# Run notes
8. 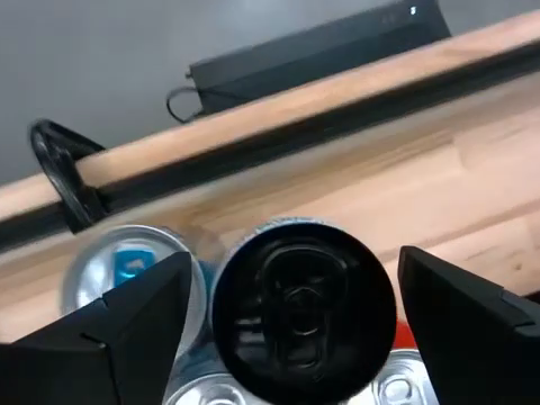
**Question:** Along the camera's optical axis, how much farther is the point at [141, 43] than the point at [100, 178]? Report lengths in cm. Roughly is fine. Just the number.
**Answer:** 77

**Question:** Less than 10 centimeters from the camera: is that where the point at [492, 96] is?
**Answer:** no

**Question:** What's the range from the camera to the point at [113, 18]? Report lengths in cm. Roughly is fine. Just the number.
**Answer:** 100

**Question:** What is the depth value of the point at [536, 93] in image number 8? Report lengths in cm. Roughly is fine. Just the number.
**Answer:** 27

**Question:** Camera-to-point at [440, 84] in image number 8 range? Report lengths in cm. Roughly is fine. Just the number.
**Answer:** 25

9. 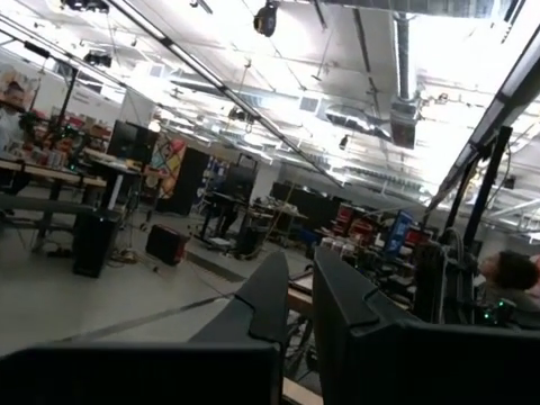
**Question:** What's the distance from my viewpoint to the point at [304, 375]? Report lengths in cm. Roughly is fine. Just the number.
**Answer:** 267

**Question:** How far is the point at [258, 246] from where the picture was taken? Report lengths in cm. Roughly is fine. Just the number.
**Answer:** 608

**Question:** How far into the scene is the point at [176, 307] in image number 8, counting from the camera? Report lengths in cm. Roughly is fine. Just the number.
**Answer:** 9

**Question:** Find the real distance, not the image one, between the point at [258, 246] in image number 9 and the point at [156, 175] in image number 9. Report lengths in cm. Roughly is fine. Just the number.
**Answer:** 201

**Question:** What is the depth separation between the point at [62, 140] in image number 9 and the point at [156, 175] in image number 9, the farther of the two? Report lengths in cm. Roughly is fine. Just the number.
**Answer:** 169

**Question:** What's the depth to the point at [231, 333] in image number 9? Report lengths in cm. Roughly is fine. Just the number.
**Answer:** 6

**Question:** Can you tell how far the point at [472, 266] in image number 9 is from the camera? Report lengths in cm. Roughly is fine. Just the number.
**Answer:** 55

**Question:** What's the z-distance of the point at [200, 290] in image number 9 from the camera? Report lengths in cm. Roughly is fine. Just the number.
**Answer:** 413

